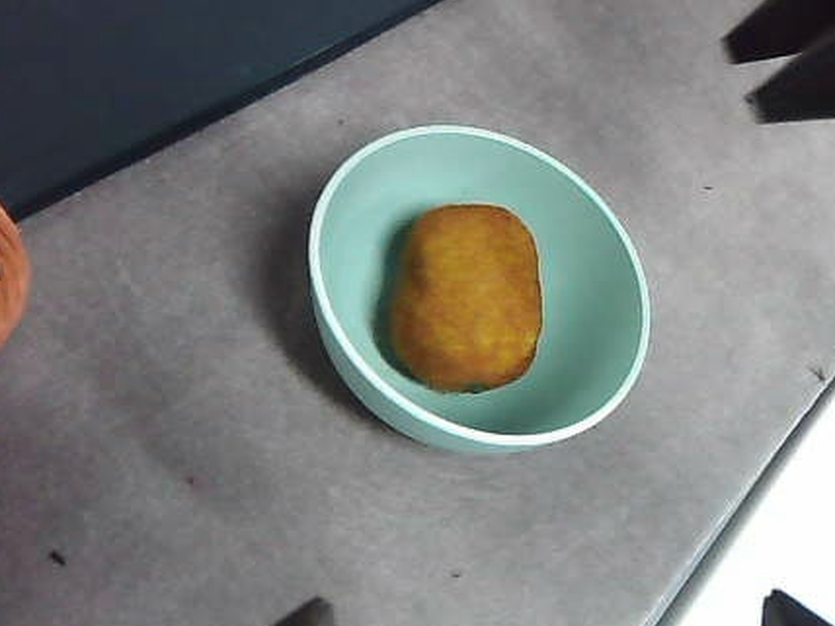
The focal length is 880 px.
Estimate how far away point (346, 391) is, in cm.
32.2
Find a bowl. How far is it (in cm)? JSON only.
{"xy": [346, 229], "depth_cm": 30.6}
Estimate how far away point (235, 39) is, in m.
0.353
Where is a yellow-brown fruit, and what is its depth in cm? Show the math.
Position in the image: (469, 297)
Edge pixels: (465, 205), (465, 391)
Apparent size = 391 - 205 = 186 px
Physical size ~ 6.8 cm
Distance from the camera = focal length * physical size / apparent size = 880 * 6.8 / 186 = 32.2 cm
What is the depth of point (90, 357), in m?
0.288
